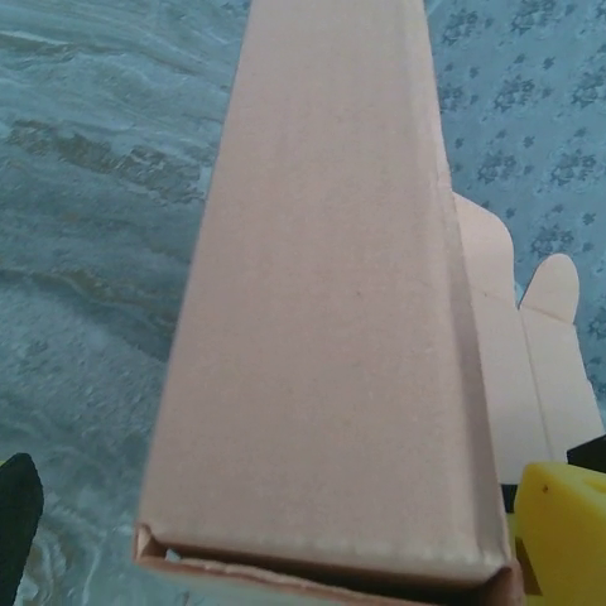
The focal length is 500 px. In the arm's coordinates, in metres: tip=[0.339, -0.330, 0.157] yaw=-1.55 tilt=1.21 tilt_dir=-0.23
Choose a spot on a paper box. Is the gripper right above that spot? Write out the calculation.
Paper box: at (323, 317)
Going straight down, the gripper lands at: (71, 593)
Gap right in the image ≈ -0.015 m, ignoring height (the point only appears right of the landing spot because of the viewpoint)
Gap up in the image ≈ 0.012 m
Image right, in the arm's axes = (cos(yaw), sin(yaw)) = (cos(-1.55), sin(-1.55)) = (0.021, -1.000)
Image up, in the arm's axes = (-sin(yaw), cos(yaw)) = (1.000, 0.021)
Move = gap right × image right + gap up × image up = -0.015 × (0.021, -1.000) + 0.012 × (1.000, 0.021) = (0.012, 0.015) m
New position = tip + move = (0.339, -0.330) + (0.012, 0.015) = (0.351, -0.315) m
Length of the move = √(0.012² + 0.015²) = 0.019 m
Lined up (within 0.02 m)? 0.019 < 0.02, so yes
